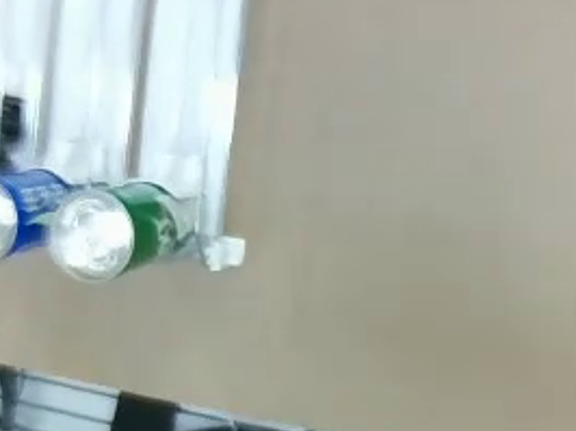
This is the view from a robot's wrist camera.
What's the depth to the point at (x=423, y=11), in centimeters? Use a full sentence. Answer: The point at (x=423, y=11) has a depth from the camera of 50.6 cm.
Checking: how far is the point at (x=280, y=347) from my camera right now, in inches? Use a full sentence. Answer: In this image, the depth of the point at (x=280, y=347) is roughly 21.8 in.
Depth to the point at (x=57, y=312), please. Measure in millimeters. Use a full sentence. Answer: The point at (x=57, y=312) has a depth from the camera of 594 mm.
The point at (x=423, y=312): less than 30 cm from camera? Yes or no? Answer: no
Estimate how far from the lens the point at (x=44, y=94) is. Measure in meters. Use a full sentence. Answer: The point at (x=44, y=94) is at a depth of 0.565 m.
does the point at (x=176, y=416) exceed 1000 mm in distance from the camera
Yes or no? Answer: no
